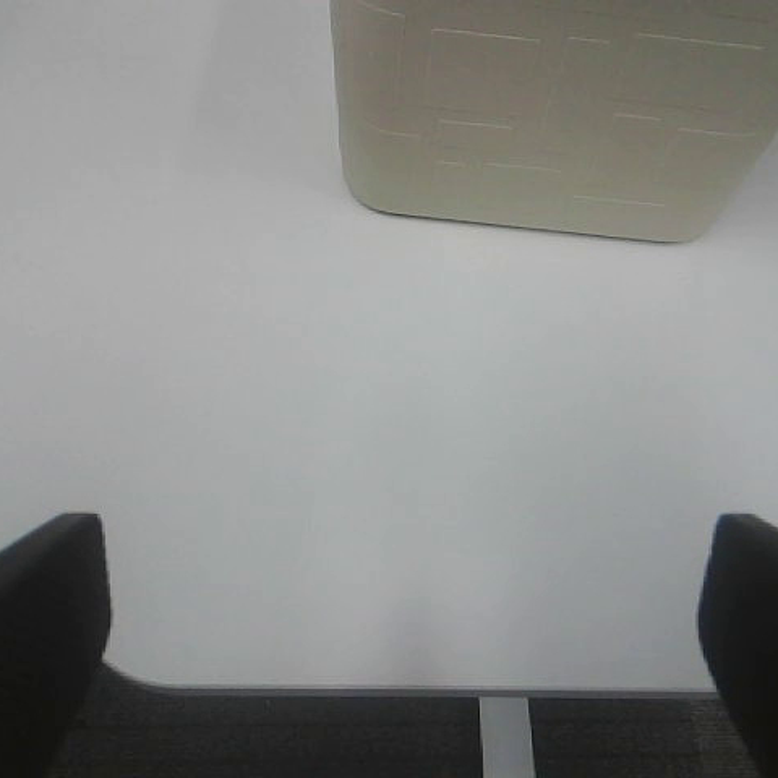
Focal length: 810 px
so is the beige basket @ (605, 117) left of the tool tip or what No.
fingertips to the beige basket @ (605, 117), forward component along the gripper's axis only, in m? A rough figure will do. Estimated 0.26 m.
